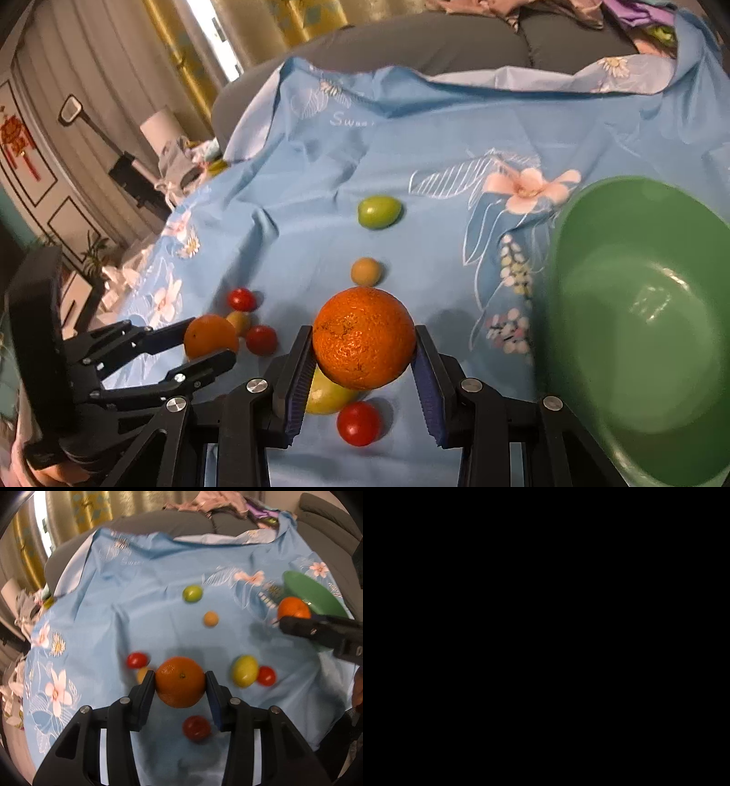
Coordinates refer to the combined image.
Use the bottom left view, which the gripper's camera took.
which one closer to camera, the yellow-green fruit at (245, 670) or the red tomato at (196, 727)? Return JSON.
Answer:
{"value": "red tomato"}
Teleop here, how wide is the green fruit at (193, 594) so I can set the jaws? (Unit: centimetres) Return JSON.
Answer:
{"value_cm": 4.1}
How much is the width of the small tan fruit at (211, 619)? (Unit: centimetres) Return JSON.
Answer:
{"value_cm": 2.7}
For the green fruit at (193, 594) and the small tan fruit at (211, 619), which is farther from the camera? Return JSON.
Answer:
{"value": "green fruit"}
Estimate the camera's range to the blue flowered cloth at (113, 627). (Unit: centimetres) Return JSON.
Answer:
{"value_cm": 20.6}
